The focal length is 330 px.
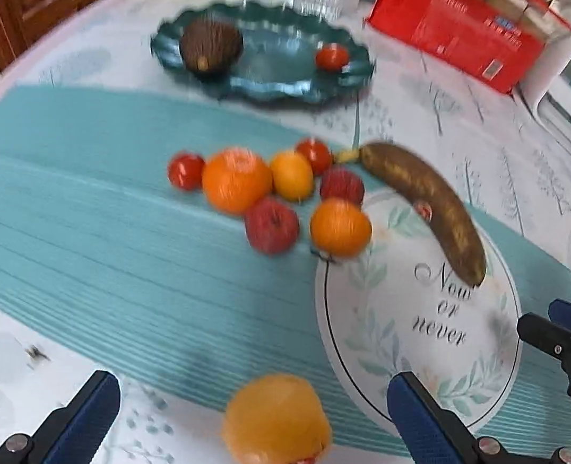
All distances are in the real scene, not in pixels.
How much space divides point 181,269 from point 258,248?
50 mm

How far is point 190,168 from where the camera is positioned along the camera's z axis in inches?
8.38

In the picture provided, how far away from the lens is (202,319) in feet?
0.609

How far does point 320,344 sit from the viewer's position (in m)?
0.193

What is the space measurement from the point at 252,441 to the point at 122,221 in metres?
0.166

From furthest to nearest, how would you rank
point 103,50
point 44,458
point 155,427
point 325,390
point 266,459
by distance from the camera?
point 103,50 > point 325,390 > point 155,427 > point 266,459 > point 44,458

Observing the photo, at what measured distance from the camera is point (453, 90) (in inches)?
15.98

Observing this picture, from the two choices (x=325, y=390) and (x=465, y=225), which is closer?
(x=325, y=390)

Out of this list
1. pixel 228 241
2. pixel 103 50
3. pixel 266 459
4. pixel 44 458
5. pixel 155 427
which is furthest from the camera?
pixel 103 50

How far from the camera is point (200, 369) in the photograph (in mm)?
171

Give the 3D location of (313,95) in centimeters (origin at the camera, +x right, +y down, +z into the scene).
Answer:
(2.7, -12.5, 27.8)

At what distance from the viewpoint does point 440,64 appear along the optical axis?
44.8 cm

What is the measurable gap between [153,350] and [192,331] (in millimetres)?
26

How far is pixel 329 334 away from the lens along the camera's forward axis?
19.7cm

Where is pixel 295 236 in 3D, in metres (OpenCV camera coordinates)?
(0.006, 0.003, 0.203)

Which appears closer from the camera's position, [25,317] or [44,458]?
[44,458]

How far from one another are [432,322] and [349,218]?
0.331 feet

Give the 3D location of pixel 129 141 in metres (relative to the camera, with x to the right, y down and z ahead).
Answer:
(-0.127, -0.080, 0.244)

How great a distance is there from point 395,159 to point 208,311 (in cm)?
18.2

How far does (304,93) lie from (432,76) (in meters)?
0.261

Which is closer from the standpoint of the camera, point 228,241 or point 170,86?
point 228,241

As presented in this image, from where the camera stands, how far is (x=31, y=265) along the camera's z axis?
6.97 inches

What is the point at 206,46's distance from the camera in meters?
0.254
